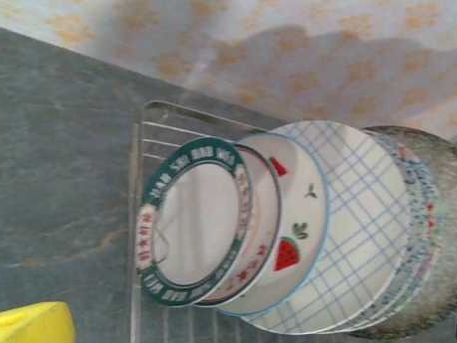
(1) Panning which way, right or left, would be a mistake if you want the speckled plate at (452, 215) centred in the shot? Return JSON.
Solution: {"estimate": "left"}
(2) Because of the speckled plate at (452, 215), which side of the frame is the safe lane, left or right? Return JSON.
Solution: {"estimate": "left"}
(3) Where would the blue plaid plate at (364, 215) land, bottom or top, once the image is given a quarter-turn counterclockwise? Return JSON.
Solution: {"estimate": "top"}
